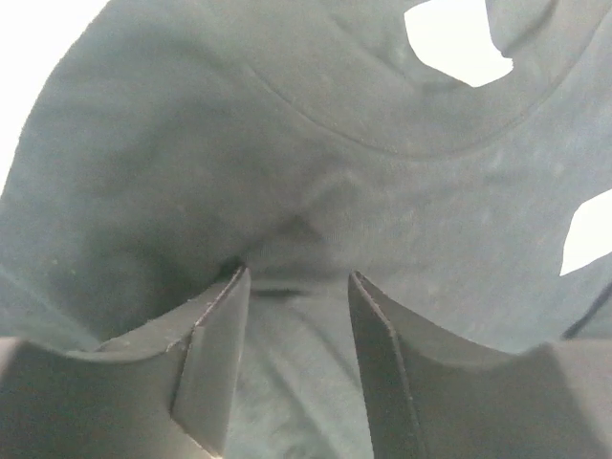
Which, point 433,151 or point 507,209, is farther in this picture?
point 507,209

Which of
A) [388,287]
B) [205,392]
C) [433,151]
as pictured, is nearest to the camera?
[205,392]

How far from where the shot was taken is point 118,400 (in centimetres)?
5.1

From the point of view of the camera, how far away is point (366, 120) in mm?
132

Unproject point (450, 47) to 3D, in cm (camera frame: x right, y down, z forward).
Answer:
(5.4, -6.5, 13.1)

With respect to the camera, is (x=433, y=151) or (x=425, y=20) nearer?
(x=425, y=20)

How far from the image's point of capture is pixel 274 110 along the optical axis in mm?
122

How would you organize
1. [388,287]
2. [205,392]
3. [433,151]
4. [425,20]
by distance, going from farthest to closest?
[388,287] > [433,151] > [425,20] > [205,392]

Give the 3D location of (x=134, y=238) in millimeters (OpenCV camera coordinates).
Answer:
(-57, 2, 130)

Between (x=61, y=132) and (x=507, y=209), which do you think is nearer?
(x=61, y=132)

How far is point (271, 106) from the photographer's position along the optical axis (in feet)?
0.397

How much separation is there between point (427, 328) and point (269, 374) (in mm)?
115

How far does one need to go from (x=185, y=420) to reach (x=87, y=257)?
0.077 meters

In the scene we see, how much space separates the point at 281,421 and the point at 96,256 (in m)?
0.131

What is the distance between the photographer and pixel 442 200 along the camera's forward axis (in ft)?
0.532

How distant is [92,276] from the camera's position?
0.436ft

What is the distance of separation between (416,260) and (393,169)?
5.1 centimetres

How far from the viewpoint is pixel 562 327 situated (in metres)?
0.267

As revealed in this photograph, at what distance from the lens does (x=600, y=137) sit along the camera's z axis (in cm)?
18.0

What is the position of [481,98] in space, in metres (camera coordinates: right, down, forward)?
(0.072, -0.052, 0.145)

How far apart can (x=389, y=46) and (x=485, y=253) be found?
12.1 centimetres

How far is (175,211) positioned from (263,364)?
86 millimetres

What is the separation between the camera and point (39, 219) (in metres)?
0.115
